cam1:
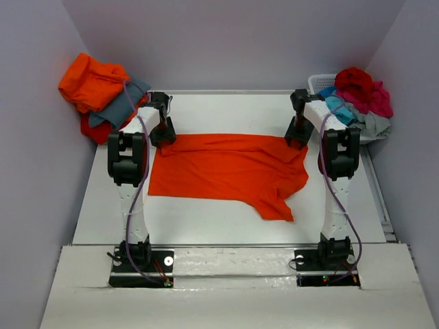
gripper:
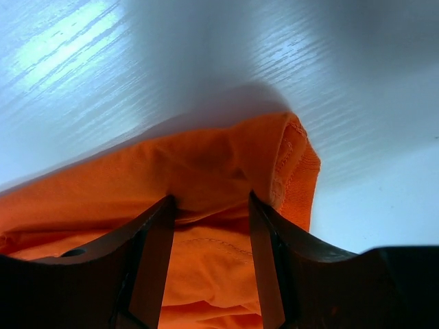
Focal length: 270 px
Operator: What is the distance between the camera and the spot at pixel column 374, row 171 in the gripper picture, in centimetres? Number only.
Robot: 15.4
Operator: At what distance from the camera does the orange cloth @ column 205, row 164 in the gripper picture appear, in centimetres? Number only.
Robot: 13.0
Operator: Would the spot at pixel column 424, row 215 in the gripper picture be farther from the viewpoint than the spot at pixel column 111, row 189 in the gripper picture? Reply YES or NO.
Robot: YES
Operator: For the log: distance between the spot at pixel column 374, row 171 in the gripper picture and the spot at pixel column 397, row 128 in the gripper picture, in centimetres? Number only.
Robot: 2.9
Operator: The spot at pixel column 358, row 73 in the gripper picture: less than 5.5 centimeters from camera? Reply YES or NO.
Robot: NO
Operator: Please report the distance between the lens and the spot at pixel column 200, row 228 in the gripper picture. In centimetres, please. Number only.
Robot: 14.7
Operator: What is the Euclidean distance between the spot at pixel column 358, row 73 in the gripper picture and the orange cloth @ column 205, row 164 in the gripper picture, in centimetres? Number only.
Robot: 7.8
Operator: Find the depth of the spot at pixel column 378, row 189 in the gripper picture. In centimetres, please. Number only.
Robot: 16.4
